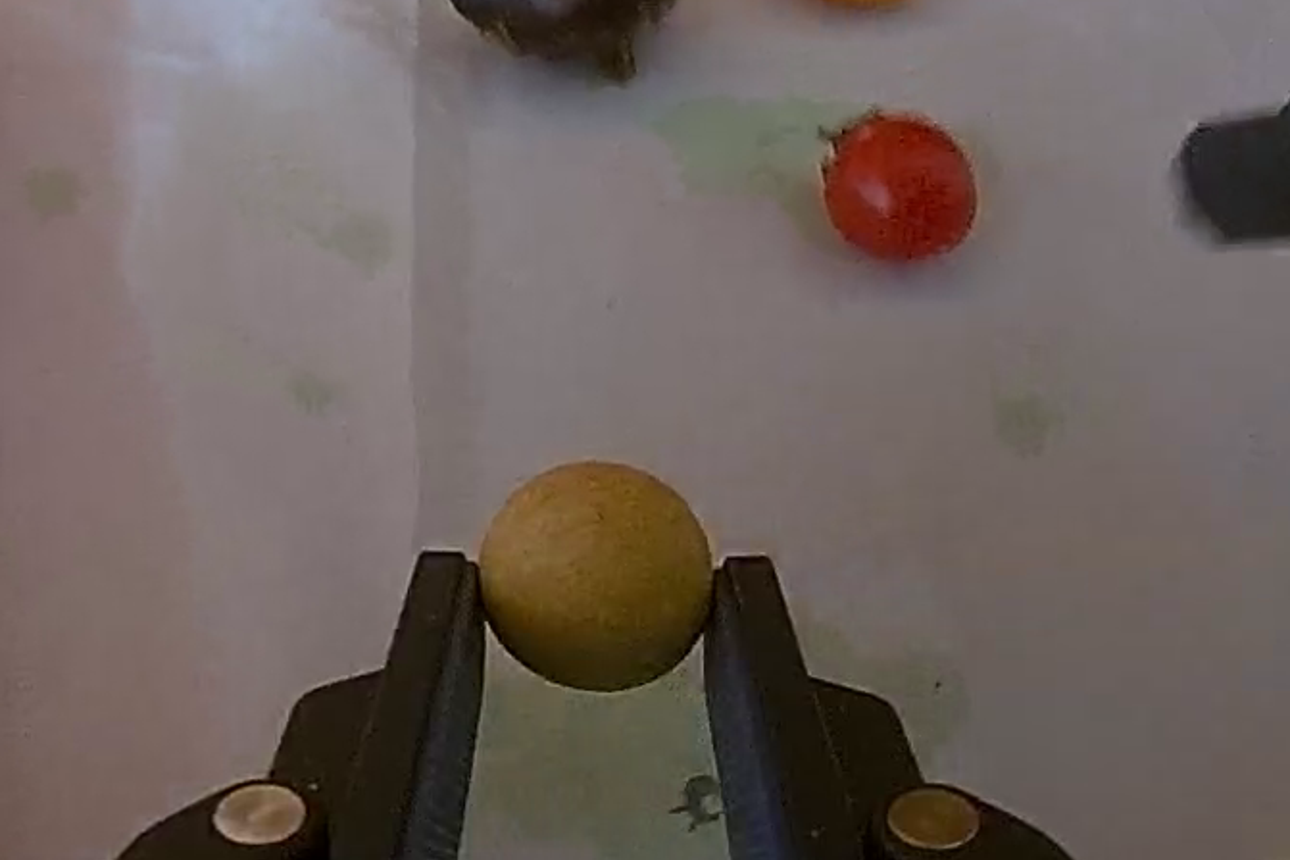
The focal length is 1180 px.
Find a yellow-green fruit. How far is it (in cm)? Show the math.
Location: (591, 555)
Edge pixels: (481, 576), (710, 576)
Size in pixels = 710 - 481 = 229 px
Real size ≈ 2.2 cm
Depth = focal length × real size / size in pixels = 1180 × 2.2 / 229 = 11.3 cm
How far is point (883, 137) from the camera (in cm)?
20.8
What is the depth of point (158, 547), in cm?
16.3
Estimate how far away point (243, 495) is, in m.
0.171
